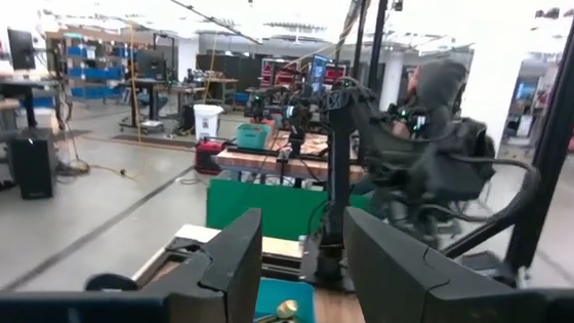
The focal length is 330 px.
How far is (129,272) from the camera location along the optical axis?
2.140 metres

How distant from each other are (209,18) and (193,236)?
4.943m

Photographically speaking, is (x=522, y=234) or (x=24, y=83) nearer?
(x=522, y=234)

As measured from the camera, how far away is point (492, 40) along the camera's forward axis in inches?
181.23

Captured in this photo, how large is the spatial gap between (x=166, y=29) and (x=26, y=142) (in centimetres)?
301.5

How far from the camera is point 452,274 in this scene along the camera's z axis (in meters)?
0.065

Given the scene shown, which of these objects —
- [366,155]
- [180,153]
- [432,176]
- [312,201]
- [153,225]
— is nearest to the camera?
[432,176]

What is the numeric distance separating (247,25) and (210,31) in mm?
602

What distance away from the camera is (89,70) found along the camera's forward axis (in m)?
5.312

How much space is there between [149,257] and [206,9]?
4.108 m

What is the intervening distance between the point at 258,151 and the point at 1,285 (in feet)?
5.647

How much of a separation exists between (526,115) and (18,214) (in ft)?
21.451

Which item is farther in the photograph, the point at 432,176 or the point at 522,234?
the point at 522,234

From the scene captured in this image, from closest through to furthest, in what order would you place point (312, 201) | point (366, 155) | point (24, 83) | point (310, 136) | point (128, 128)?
point (366, 155)
point (312, 201)
point (310, 136)
point (24, 83)
point (128, 128)

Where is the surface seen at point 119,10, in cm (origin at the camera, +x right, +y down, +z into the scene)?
(-262.2, -235.8, 508.6)

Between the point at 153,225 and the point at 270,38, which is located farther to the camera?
the point at 270,38

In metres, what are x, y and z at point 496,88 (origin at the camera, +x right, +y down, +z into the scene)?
(2.891, -1.006, 4.655)

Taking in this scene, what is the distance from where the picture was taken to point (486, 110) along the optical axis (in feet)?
15.587

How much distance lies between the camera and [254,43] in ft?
17.339

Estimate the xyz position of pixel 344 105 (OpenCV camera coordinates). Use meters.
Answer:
(0.111, -0.108, 0.643)

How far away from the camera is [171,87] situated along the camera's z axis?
542.5 cm

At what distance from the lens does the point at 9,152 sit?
2894 millimetres

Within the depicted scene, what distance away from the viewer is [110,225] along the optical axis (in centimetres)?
271.2
